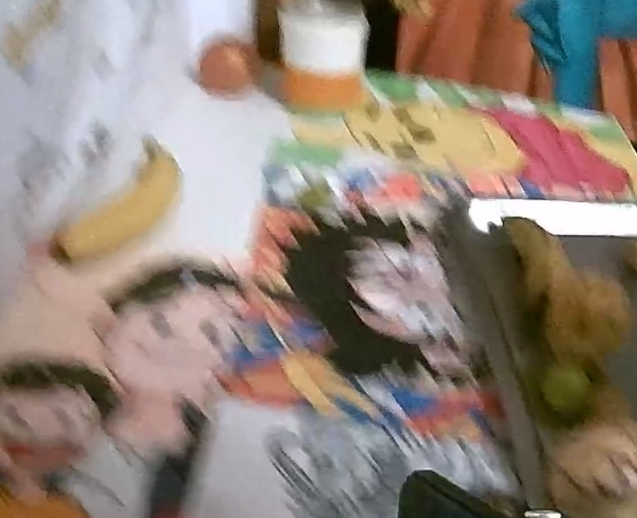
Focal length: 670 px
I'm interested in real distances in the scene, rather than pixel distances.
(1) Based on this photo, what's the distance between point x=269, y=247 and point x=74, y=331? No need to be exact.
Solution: I get 14 cm.
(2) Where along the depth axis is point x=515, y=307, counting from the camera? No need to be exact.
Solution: 39 cm from the camera.
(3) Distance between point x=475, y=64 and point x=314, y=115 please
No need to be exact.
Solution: 39 cm
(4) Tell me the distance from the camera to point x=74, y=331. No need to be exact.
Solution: It's 34 cm away.
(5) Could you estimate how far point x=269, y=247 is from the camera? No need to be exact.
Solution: It's roughly 42 cm from the lens.
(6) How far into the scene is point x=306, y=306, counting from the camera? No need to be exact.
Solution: About 37 cm.
